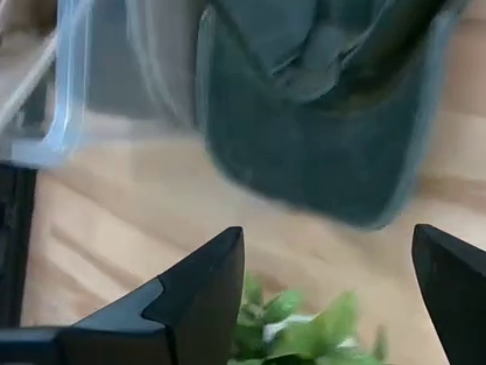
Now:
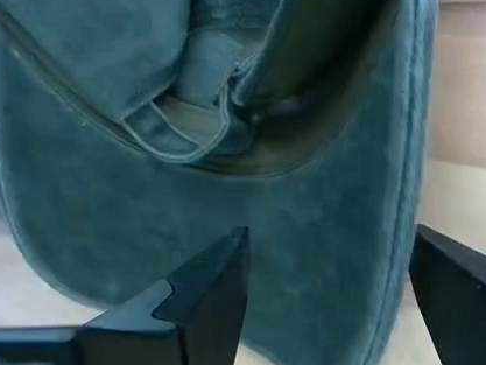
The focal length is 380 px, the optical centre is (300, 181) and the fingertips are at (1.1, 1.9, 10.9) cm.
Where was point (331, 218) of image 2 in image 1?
[386, 137]
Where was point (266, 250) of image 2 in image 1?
[347, 154]
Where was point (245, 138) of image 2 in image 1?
[342, 89]
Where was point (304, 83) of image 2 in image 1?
[382, 62]
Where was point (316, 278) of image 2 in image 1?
[374, 170]
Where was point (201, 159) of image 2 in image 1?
[313, 100]
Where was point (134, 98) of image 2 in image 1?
[278, 62]
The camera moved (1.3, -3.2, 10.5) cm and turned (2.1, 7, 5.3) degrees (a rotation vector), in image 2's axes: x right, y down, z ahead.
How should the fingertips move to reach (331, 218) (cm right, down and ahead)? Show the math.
Match in image 1: (386, 137)
Lens distortion: small
Without the rotation = (386, 137) rotated by (-2.1, -7, -5.3) degrees = (334, 146)
Shift in y = 146 - 218 = -72 px
Pixels from centre = 146 - 181 = -35 px
Depth = (focal length * move down - pixels from centre * move ahead) / shift = (380 * (-3.2) - (-35) * 10.5) / (-72) = (-1216 - (-367.5)) / (-72) = -848.5 / (-72) = 11.8 cm
Right of the camera = (x - centre x) * depth / focal length = (331 - 300) * 11.8 / 380 = 1.0 cm
Down from the camera = (y - centre y) * depth / focal length = (218 - 181) * 11.8 / 380 = 1.1 cm
From the fingertips = (right, down, depth) - fingertips = (1.0, 1.1, 11.8) - (1.1, 1.9, 10.9) = (-0.1, -0.8, 0.9) cm
Between the fingers? maybe
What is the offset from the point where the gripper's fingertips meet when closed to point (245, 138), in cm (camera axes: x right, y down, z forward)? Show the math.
Match in image 1: (342, 89)
Lens distortion: small
Without the rotation = (342, 89) rotated by (-2.1, -7, -5.3) degrees = (287, 103)
Shift in x = 287 - 245 = 42 px
Pixels from centre = 287 - 300 = -13 px
Depth = (focal length * move right - pixels from centre * move ahead) / shift = (380 * 1.3 - (-13) * 10.5) / 42 = (494 - (-136.5)) / 42 = 630.5 / 42 = 15.0 cm
Right of the camera = (x - centre x) * depth / focal length = (245 - 300) * 15.0 / 380 = -2.2 cm
Down from the camera = (y - centre y) * depth / focal length = (138 - 181) * 15.0 / 380 = -1.7 cm
From the fingertips = (right, down, depth) - fingertips = (-2.2, -1.7, 15.0) - (1.1, 1.9, 10.9) = (-3.3, -3.6, 4.1) cm
Between the fingers? no
